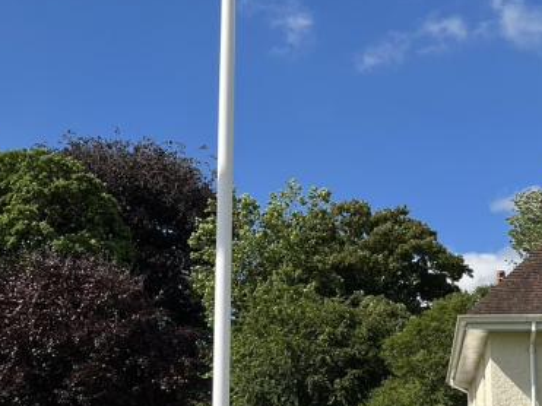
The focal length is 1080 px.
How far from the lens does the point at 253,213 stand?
4788 cm

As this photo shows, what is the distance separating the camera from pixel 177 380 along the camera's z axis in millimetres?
17958

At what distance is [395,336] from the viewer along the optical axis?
36563 millimetres

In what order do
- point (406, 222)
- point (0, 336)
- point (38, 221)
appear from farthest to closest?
point (406, 222) → point (38, 221) → point (0, 336)

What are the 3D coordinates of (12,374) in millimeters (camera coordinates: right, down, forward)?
(-4166, 2765, 17290)

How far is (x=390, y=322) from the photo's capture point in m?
40.0

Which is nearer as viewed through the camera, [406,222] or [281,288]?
[281,288]

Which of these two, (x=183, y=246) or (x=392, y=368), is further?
(x=183, y=246)

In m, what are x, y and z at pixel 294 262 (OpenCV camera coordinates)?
(1.00, 2.53, 46.26)

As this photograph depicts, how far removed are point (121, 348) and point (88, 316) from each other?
2.93 ft

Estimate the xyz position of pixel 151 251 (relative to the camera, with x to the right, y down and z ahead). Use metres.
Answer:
(-5.01, 2.05, 45.23)

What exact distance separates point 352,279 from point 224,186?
128 ft

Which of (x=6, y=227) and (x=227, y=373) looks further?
(x=6, y=227)

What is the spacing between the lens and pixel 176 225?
46491mm

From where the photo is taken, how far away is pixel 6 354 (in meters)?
17.7

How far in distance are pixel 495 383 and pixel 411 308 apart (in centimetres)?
2738

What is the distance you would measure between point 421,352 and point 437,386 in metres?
1.24

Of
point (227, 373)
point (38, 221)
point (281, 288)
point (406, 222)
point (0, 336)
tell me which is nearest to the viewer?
point (227, 373)

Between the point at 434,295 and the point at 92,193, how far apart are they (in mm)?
18288

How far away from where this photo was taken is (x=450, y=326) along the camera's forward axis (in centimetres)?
3586

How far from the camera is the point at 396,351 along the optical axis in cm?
3620

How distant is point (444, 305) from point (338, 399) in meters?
5.13

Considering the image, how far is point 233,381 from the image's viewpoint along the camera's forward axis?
128 ft
